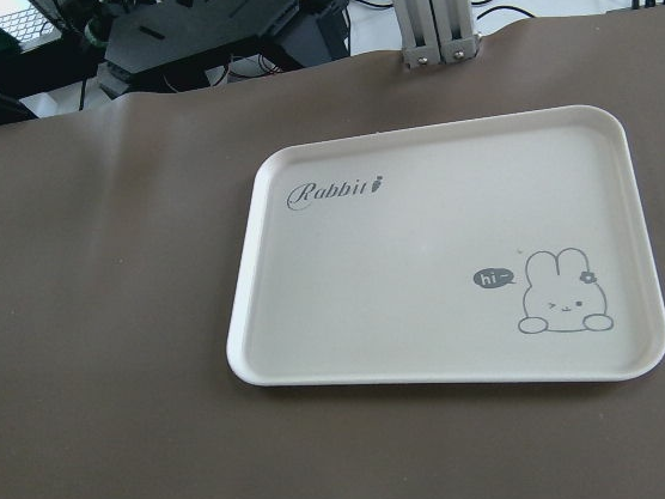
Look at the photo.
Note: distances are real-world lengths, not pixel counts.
- how far the spot at pixel (x=528, y=345) from the spot at pixel (x=273, y=81)
- 37.2 centimetres
- Check if the spot at pixel (x=371, y=166) is closer to camera than the spot at pixel (x=273, y=81). Reply YES or NO.
- YES
- Could you estimate how far the spot at pixel (x=60, y=237) is from the camera?
- 56.9 centimetres
- Judge whether the spot at pixel (x=555, y=157) lies more than 80 centimetres away from the camera. Reply YES or NO.
- NO
- I want to know how far the spot at pixel (x=250, y=242) is from the camera.
- 47.6 centimetres
- how far is the spot at pixel (x=250, y=242) from the spot at pixel (x=371, y=166) in real life
- 12.3 centimetres
